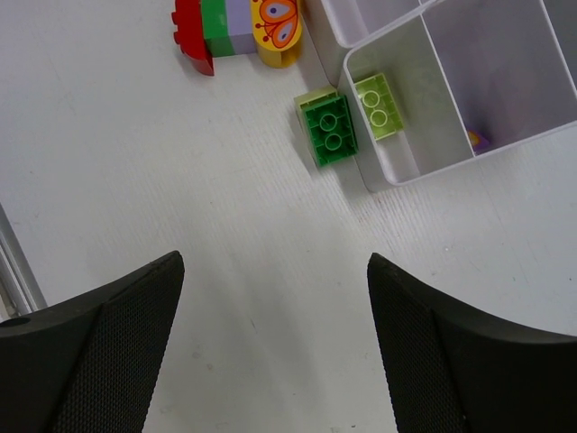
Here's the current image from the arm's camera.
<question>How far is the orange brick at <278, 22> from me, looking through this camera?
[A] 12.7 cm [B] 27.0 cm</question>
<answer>[B] 27.0 cm</answer>
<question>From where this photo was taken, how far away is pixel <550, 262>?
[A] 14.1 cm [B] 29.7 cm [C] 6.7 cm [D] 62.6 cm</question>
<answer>[B] 29.7 cm</answer>
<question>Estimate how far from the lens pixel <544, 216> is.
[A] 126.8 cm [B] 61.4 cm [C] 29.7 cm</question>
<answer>[C] 29.7 cm</answer>
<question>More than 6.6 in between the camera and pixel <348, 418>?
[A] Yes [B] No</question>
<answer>[A] Yes</answer>
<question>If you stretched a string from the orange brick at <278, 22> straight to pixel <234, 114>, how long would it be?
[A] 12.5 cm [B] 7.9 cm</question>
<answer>[B] 7.9 cm</answer>
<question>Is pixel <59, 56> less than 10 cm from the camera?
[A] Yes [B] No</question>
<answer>[B] No</answer>
